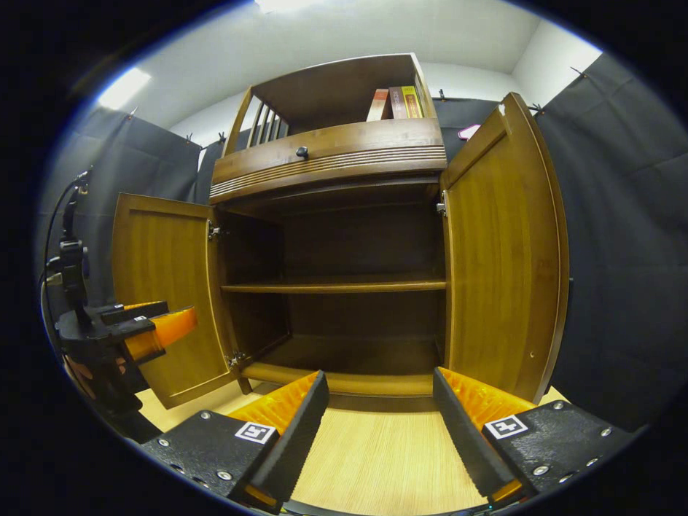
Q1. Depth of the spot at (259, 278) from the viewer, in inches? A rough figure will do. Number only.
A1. 29

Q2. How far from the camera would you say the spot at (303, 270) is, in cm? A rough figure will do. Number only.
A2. 88

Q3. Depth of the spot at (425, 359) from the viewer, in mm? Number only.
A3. 591

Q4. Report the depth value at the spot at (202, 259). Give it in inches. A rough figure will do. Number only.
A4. 20

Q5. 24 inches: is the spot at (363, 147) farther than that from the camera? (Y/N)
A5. N.

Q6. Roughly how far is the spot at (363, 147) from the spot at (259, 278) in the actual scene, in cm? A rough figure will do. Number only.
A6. 55

